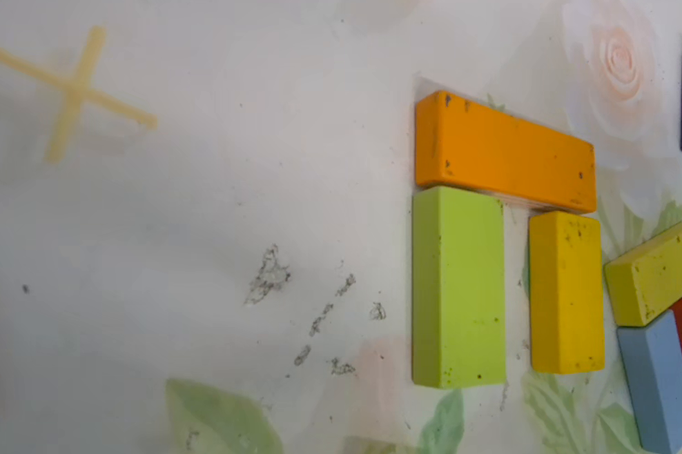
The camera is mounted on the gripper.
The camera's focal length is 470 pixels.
Query: I'd like to know the width of the orange painted block seen at (482,150).
A: 2.9 cm
B: 6.1 cm
C: 13.1 cm
Result: A
Query: Need depth of the long yellow block seen at (662,268) from the camera.
A: 43.6 cm
B: 162.5 cm
C: 84.2 cm
D: 22.6 cm
Result: D
Query: Measure the orange painted block seen at (482,150) to the green painted block seen at (460,354), straight line.
A: 28.5 cm
B: 6.6 cm
C: 59.4 cm
D: 13.7 cm
Result: B
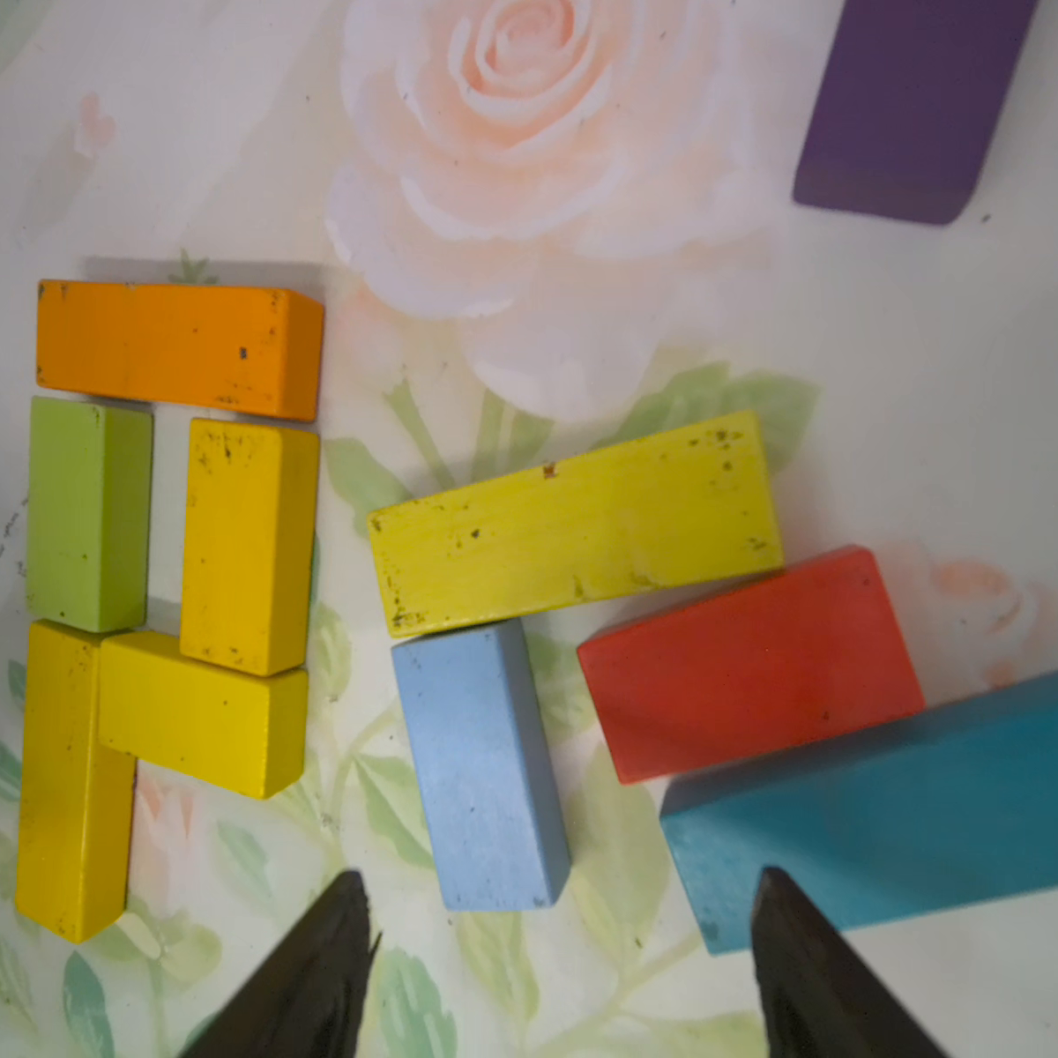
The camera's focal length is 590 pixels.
Query: I'd like to know the width of the green block seen at (89,443).
A: 1.6 cm
B: 0.7 cm
C: 0.4 cm
D: 3.4 cm
Result: D
Query: Need depth of the yellow block seen at (641,516) from the camera.
A: 42.2 cm
B: 22.5 cm
C: 12.0 cm
D: 6.4 cm
Result: C
Query: Measure the yellow block seen at (641,516) to the green block seen at (89,443), straight line.
A: 15.7 cm
B: 29.9 cm
Result: A
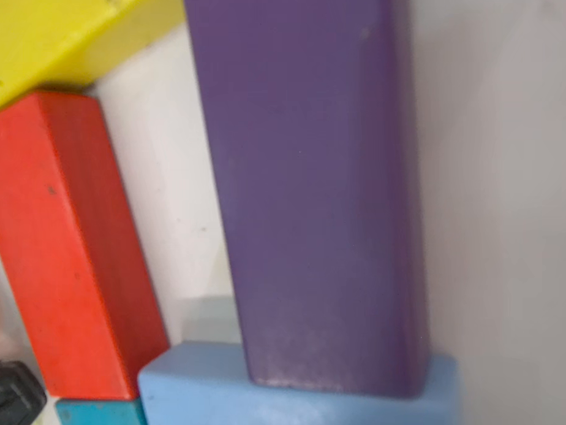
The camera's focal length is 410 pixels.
Query: Need depth of the purple block seen at (297,11) from the camera.
A: 2.8 cm
B: 1.5 cm
C: 5.2 cm
Result: C
Query: Measure the red block seen at (40,157) to the purple block seen at (297,11), straight line.
A: 3.5 cm
B: 5.8 cm
Result: B
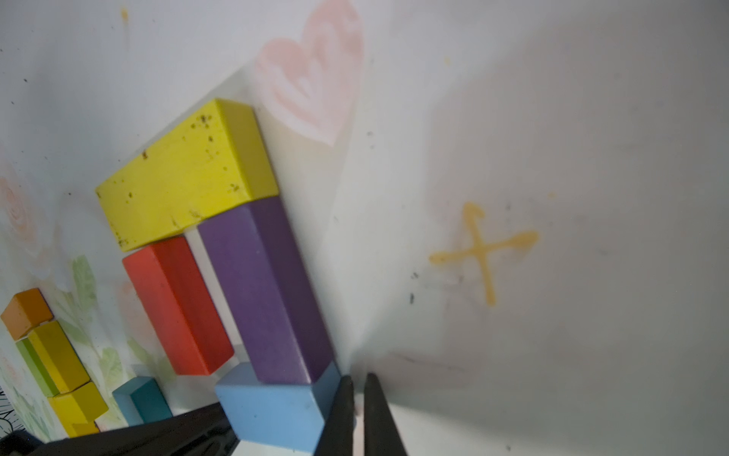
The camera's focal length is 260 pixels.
Query: Need depth of the red block seen at (163,271) from the camera.
A: 10.8 cm
B: 23.1 cm
Result: A
Query: Measure the yellow block seen at (203,171) to the red block seen at (163,271), straight line.
A: 9.0 cm
B: 5.4 cm
C: 14.9 cm
D: 24.6 cm
Result: B
